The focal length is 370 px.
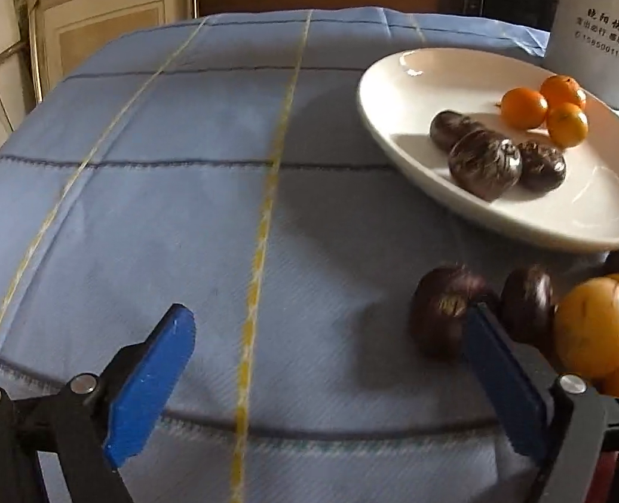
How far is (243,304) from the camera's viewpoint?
0.568ft

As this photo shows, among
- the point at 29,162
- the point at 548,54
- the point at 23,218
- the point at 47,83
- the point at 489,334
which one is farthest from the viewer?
the point at 47,83

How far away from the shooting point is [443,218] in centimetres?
20.4

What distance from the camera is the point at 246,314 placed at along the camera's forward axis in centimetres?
17.0

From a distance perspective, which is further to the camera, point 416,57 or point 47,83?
point 47,83

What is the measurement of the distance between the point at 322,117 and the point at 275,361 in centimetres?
19.5

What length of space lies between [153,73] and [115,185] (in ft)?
0.627

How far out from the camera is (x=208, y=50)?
0.382 m

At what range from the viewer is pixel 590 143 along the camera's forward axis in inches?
9.73

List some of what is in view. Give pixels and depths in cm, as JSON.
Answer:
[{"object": "tall white jug", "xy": [607, 15], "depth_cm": 24.3}, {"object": "white plate", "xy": [601, 193], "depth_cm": 20.8}, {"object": "blue checked tablecloth", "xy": [153, 189], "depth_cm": 22.6}]

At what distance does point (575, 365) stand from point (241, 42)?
0.456 m

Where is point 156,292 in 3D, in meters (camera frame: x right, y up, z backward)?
(-0.078, -0.022, -0.177)

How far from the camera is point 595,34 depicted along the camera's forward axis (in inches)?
10.57

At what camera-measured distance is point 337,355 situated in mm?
156

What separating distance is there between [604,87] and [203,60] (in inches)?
19.08

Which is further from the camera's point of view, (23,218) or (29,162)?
(29,162)

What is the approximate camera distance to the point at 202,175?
0.762 ft

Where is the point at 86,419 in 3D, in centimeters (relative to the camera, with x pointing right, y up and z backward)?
(-4.8, -3.8, -6.3)
